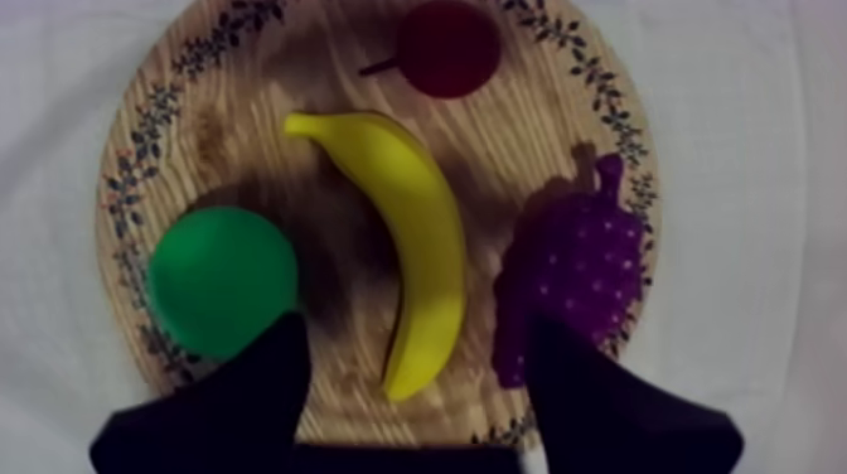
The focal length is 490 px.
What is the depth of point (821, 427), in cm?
34.5
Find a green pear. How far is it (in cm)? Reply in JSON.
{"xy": [221, 277], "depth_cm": 17.4}
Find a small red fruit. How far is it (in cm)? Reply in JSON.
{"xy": [443, 47], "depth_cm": 20.1}
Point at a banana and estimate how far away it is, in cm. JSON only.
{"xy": [405, 240], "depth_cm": 21.1}
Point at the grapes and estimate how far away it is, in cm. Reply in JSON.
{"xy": [582, 271], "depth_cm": 22.0}
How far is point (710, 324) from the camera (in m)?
0.319
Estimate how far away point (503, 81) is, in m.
0.243
